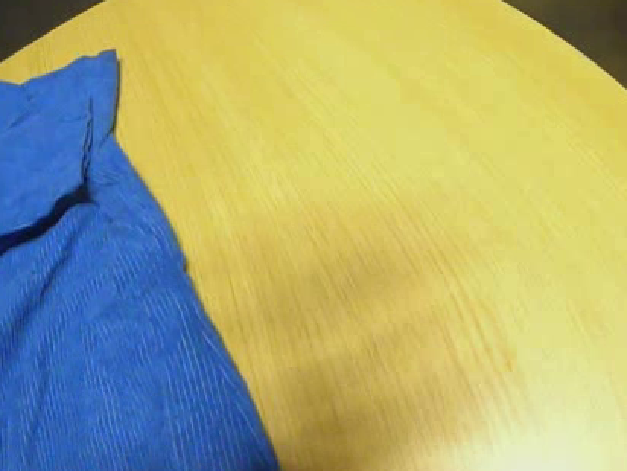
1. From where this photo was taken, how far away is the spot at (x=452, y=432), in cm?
About 20.7 centimetres
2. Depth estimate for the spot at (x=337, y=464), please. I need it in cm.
About 20.7 centimetres
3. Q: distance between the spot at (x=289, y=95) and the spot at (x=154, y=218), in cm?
About 14.8 centimetres
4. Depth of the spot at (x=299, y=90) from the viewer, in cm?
About 35.2 centimetres
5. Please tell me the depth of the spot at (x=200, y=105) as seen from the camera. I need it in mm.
About 366 millimetres
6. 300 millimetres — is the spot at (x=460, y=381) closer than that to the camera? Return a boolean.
True
